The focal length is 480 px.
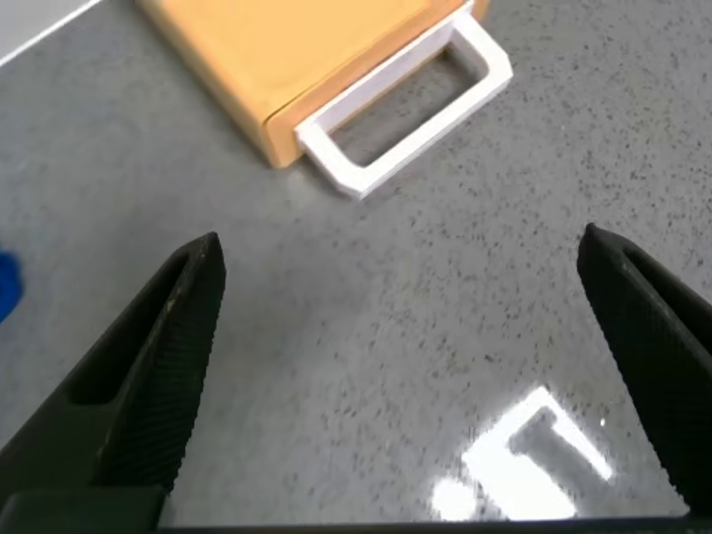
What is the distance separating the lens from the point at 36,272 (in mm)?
334

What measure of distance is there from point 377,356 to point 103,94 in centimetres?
28.1

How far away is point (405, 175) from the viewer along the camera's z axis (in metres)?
0.348

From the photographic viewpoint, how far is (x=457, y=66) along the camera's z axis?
14.33 inches

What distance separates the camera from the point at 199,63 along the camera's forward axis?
0.991ft

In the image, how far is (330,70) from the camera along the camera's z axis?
0.908ft

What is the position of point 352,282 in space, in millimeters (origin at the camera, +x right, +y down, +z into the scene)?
(-2, 11, 333)

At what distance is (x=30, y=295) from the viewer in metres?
0.331

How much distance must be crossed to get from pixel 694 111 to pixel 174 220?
1.301 feet

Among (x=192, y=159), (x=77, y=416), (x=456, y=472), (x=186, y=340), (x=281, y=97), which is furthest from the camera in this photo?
(x=192, y=159)

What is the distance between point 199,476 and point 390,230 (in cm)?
20.6

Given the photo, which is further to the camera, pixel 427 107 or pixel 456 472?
pixel 427 107

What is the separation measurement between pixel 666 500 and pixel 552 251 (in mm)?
178

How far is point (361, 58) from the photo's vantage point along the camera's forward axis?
283 mm

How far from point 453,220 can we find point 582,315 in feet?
0.363

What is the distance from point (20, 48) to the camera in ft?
1.192

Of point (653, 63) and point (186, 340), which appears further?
point (653, 63)

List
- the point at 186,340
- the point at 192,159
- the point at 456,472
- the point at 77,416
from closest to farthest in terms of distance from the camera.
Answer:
the point at 77,416 < the point at 186,340 < the point at 456,472 < the point at 192,159

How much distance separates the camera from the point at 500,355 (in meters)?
0.324

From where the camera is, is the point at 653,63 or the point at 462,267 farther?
the point at 653,63

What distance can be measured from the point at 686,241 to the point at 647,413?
1.020ft

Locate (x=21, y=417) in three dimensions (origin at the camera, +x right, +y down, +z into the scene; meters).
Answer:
(-0.220, 0.099, 0.316)

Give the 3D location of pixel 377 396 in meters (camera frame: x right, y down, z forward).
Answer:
(0.014, 0.086, 0.319)
